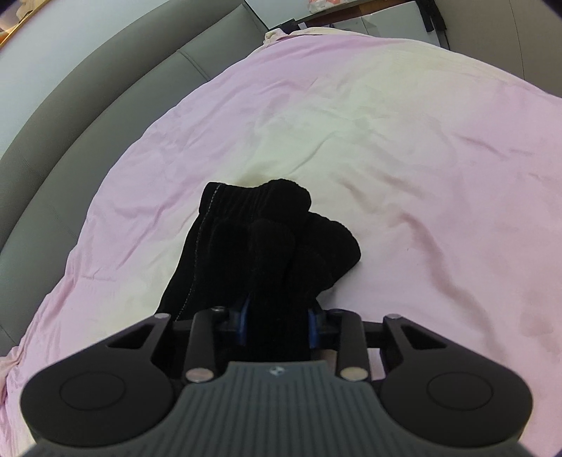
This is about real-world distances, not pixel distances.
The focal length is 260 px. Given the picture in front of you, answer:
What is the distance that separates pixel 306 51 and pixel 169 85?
1.925ft

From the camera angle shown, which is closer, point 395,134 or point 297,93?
point 395,134

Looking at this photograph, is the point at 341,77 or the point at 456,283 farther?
the point at 341,77

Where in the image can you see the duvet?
(404, 158)

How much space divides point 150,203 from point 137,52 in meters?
0.782

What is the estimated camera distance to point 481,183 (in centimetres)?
14.4

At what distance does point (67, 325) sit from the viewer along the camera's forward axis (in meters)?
0.335

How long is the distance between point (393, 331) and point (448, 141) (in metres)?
0.186

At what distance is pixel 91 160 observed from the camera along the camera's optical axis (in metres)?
0.720

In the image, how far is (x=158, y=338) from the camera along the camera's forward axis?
7.1 cm

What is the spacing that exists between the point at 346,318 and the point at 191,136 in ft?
1.315

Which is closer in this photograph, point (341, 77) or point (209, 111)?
point (341, 77)

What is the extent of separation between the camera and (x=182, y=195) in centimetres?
31.3

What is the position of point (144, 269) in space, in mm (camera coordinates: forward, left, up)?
(279, 157, -40)

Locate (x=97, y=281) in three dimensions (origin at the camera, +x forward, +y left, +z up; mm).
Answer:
(349, 293, -75)

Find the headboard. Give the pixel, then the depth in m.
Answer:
(88, 123), 0.691 m

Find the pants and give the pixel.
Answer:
(267,253)

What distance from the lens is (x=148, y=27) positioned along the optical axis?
0.673 meters

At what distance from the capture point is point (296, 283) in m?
0.132

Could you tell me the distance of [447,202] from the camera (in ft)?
0.489
